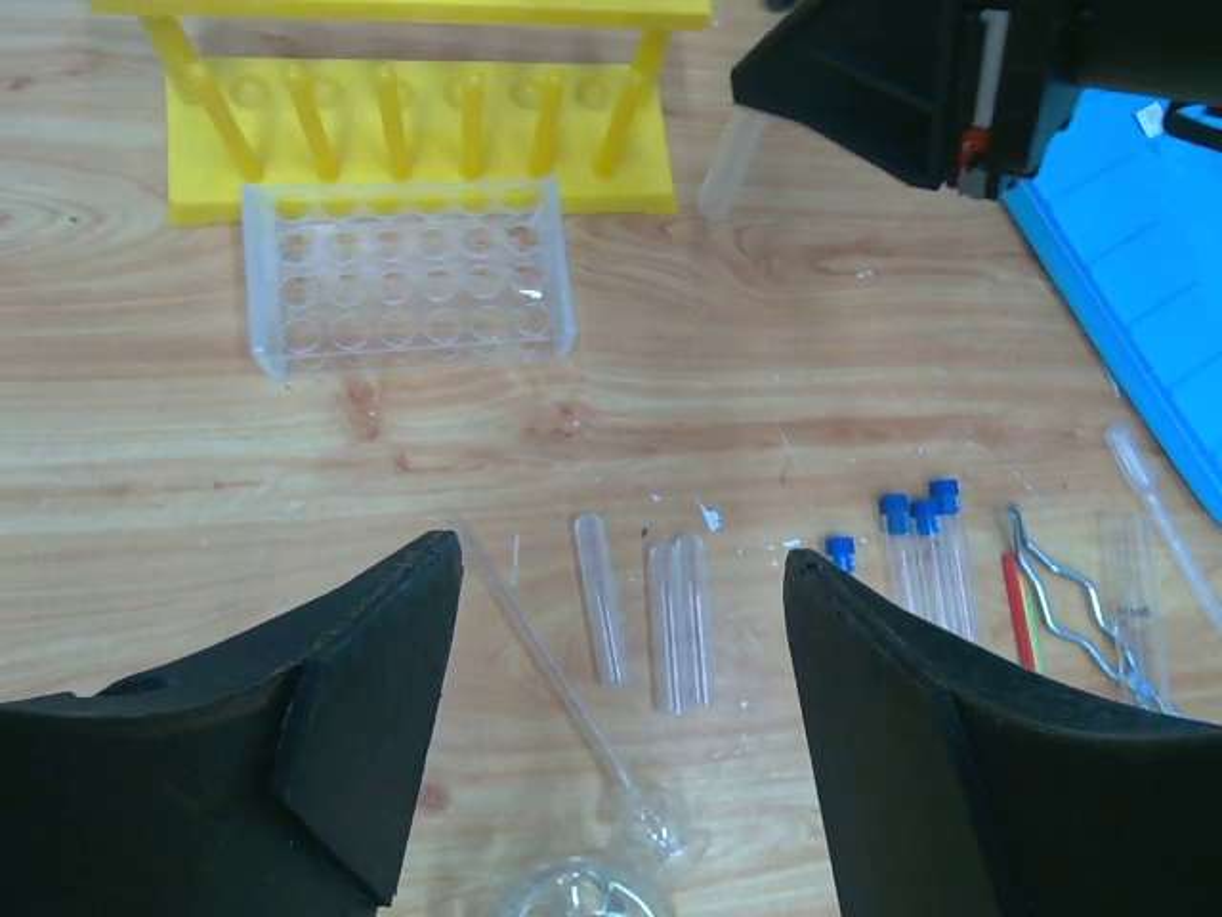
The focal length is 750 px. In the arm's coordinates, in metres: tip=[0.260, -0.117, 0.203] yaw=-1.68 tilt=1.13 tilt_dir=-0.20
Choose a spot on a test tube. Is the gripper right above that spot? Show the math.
Test tube: at (944, 491)
Going straight down, the gripper lands at: (540, 609)
Gap right in the picture ≈ 0.197 m
Gap up in the picture ≈ 0.064 m
Picture right, in the arm's axes = (cos(yaw), sin(yaw)) = (cos(-1.68), sin(-1.68)) = (-0.109, -0.994)
Picture up, in the arm's axes = (-sin(yaw), cos(yaw)) = (0.994, -0.109)
Move = gap right × picture right + gap up × picture up = 0.197 × (-0.109, -0.994) + 0.064 × (0.994, -0.109) = (0.042, -0.203) m
Goal = tip + move = (0.260, -0.117) + (0.042, -0.203) = (0.302, -0.320) m
Length of the move = √(0.042² + (-0.203)²) = 0.207 m
Lined up (within 0.02 m)? 0.207 ≥ 0.02, so no
